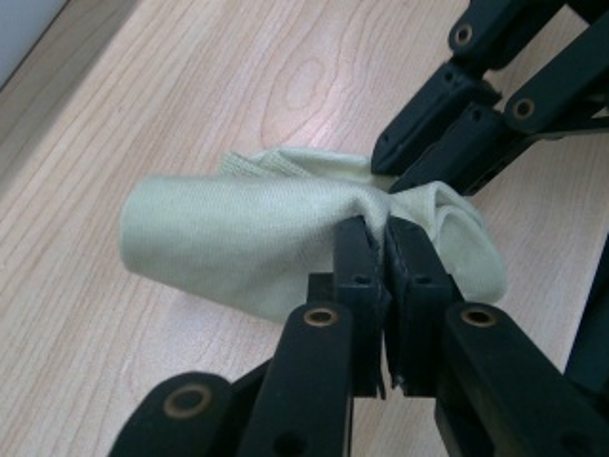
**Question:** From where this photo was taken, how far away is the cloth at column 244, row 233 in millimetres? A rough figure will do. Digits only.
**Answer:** 91

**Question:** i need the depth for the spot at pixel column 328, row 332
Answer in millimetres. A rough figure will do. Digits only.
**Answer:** 63

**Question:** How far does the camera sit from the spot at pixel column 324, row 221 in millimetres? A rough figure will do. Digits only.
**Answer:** 91

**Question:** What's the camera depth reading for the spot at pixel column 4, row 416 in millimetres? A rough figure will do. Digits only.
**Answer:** 140

